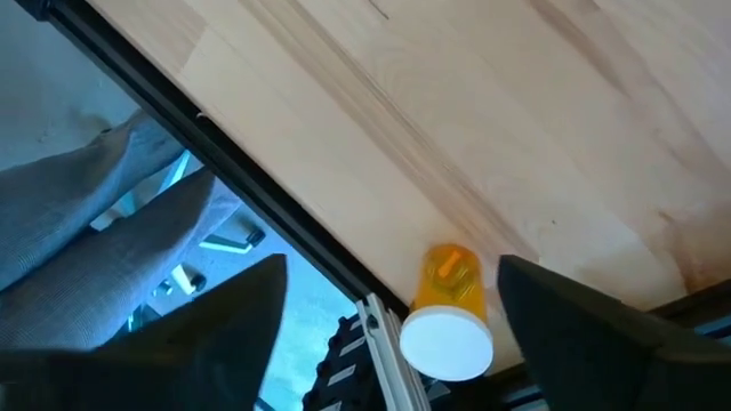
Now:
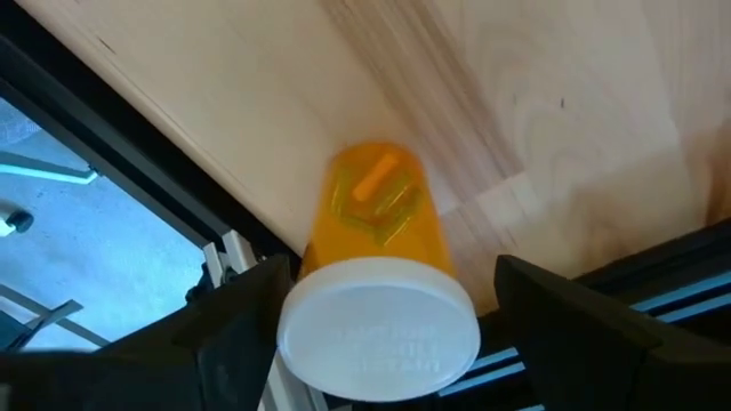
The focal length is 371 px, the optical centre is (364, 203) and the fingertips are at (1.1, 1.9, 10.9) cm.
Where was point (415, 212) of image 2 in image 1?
[472, 284]
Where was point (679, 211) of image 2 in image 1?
[661, 283]
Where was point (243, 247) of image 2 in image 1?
[378, 303]
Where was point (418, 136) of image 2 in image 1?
[473, 242]
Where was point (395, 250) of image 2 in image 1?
[461, 304]
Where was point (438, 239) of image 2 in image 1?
[481, 301]
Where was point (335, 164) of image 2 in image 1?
[427, 257]
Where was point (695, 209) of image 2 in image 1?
[673, 282]
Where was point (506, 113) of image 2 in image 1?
[523, 229]
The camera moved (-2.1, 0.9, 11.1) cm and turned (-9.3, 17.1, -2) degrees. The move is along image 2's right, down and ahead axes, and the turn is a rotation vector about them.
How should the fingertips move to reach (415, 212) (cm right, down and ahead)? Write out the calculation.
Match in image 1: (472, 284)
Lens distortion: small
Corrected for the turn = (472, 284) rotated by (9.3, -17.1, 2) degrees = (355, 222)
Shift in x = 355 - 415 = -60 px
Pixels from centre = 355 - 364 = -9 px
Depth = (focal length * move right - pixels from centre * move ahead) / shift = (371 * (-2.1) - (-9) * 11.1) / (-60) = (-779.1 - (-99.9)) / (-60) = -679.2 / (-60) = 11.3 cm
Right of the camera = (x - centre x) * depth / focal length = (415 - 364) * 11.3 / 371 = 1.6 cm
Down from the camera = (y - centre y) * depth / focal length = (212 - 203) * 11.3 / 371 = 0.3 cm
Offset = (right, down, depth) - fingertips = (1.6, 0.3, 11.3) - (1.1, 1.9, 10.9) = (0.5, -1.6, 0.4) cm
Between the fingers? maybe
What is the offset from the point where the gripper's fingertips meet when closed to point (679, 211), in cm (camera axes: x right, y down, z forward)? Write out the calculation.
Match in image 1: (661, 283)
Lens distortion: small
Corrected for the turn = (661, 283) rotated by (9.3, -17.1, 2) degrees = (505, 220)
Shift in x = 505 - 679 = -174 px
Pixels from centre = 505 - 364 = 141 px
Depth = (focal length * move right - pixels from centre * move ahead) / shift = (371 * (-2.1) - 141 * 11.1) / (-174) = (-779.1 - 1565.1) / (-174) = -2344.2 / (-174) = 13.5 cm
Right of the camera = (x - centre x) * depth / focal length = (679 - 364) * 13.5 / 371 = 11.5 cm
Down from the camera = (y - centre y) * depth / focal length = (211 - 203) * 13.5 / 371 = 0.3 cm
Offset = (right, down, depth) - fingertips = (11.5, 0.3, 13.5) - (1.1, 1.9, 10.9) = (10.4, -1.6, 2.6) cm
Between the fingers? no
